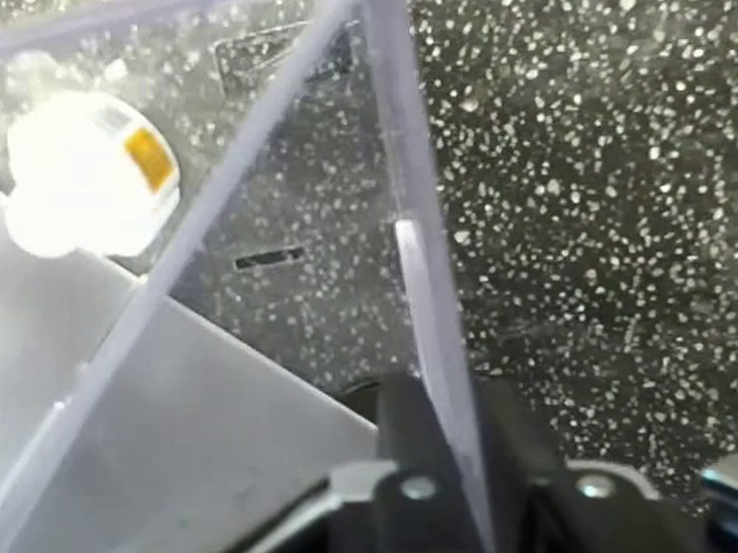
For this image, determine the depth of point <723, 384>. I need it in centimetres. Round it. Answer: 29 centimetres, roughly.
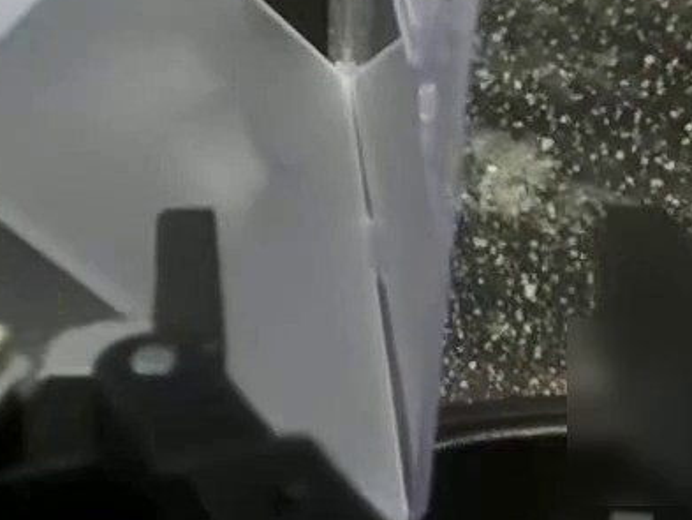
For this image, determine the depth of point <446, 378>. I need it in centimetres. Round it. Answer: 41 centimetres, roughly.
